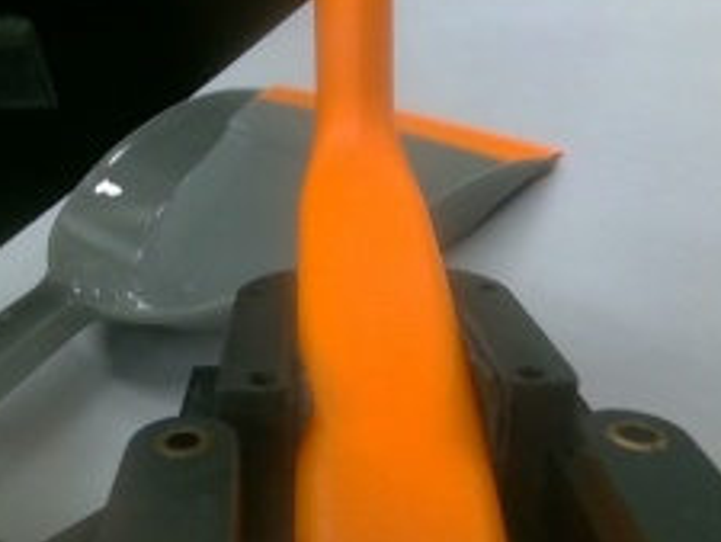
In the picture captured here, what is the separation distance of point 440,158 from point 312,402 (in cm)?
18.5

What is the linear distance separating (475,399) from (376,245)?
0.024 metres

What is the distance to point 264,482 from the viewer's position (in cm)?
7.5

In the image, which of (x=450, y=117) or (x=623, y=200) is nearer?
(x=623, y=200)

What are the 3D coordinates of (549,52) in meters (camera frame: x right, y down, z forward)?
(0.076, -0.088, 0.290)

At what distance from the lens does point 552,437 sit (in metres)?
0.076

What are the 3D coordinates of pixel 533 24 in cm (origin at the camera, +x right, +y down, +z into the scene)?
(7.4, -10.7, 31.2)

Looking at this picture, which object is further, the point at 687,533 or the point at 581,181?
the point at 581,181

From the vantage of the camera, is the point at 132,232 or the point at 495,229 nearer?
the point at 495,229

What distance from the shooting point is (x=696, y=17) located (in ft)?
0.881

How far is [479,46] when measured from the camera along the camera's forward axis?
0.315 m

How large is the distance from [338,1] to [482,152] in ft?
0.517

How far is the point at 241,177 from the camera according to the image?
1.015ft

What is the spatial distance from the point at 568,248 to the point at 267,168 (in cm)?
14.5

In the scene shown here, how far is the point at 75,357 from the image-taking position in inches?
10.37

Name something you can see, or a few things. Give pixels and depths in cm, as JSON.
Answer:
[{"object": "orange handle", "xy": [392, 386], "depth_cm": 8.0}]

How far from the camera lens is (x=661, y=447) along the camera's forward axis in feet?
0.226

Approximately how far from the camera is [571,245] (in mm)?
210
